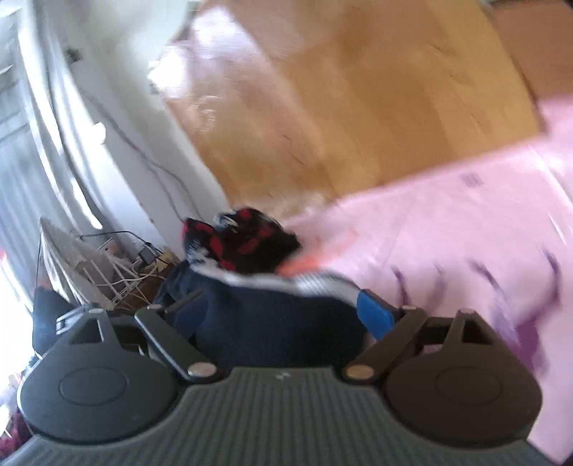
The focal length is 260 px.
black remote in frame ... 0
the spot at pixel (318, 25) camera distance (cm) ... 30.0
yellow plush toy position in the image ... no yellow plush toy visible
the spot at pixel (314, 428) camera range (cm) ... 3.9
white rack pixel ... (118, 269)
